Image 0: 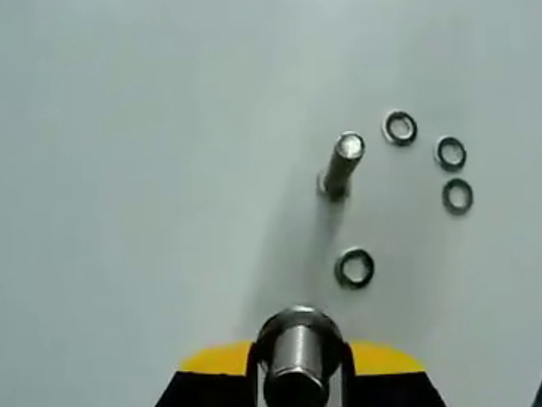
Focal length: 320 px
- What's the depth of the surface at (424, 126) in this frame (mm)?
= 155
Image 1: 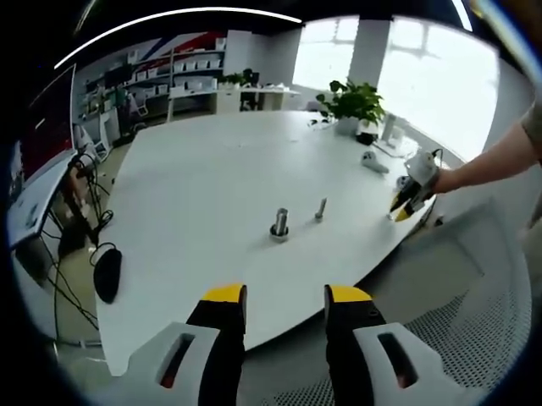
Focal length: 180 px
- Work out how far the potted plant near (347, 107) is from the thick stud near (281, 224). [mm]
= 946
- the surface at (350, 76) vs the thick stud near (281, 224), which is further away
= surface at (350, 76)
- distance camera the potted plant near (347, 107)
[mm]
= 914
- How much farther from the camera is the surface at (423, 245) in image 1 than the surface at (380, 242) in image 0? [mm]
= 243
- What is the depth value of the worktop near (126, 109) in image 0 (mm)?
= 176
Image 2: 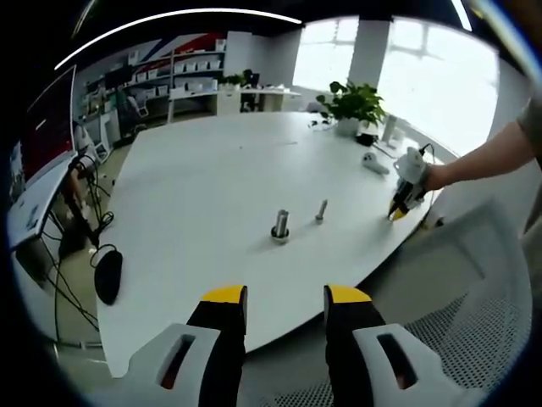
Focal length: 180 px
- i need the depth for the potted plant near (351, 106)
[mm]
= 896
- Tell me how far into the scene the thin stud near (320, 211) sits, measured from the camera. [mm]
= 391
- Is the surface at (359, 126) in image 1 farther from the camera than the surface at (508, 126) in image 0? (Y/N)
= Y
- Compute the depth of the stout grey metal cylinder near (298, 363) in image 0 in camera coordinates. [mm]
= 79
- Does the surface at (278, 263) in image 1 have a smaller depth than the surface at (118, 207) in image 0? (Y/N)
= N
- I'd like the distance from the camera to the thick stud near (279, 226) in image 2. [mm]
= 329
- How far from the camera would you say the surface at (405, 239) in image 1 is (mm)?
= 406
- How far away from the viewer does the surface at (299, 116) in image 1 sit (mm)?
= 1267
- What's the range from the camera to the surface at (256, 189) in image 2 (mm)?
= 478
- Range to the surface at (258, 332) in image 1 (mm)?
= 215
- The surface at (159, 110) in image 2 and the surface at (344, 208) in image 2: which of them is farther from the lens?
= surface at (159, 110) in image 2
